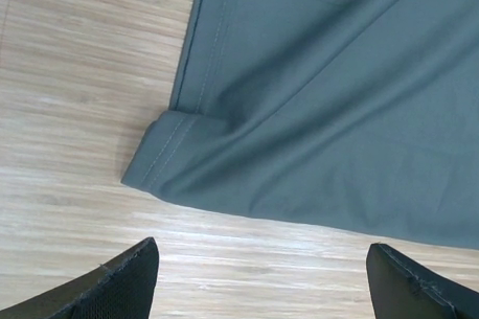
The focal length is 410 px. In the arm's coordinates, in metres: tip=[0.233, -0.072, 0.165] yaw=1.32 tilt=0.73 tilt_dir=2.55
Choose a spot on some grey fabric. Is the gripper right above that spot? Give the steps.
Grey fabric: pixel (401, 90)
Going straight down, the gripper lands at: (207, 181)
Gap right in the image ≈ 0.152 m
Gap up in the image ≈ 0.066 m
Image right, in the arm's axes = (cos(yaw), sin(yaw)) = (cos(1.32), sin(1.32)) = (0.248, 0.969)
Image up, in the arm's axes = (-sin(yaw), cos(yaw)) = (-0.969, 0.248)
Move = gap right * image right + gap up * image up = 0.152 * (0.248, 0.969) + 0.066 * (-0.969, 0.248) = (-0.026, 0.164) m
New position = tip + move = (0.233, -0.072) + (-0.026, 0.164) = (0.207, 0.092) m
Length of the move = sqrt((-0.026)^2 + 0.164^2) = 0.166 m
Lined up (within 0.02 m)? 0.166 >= 0.02, so no
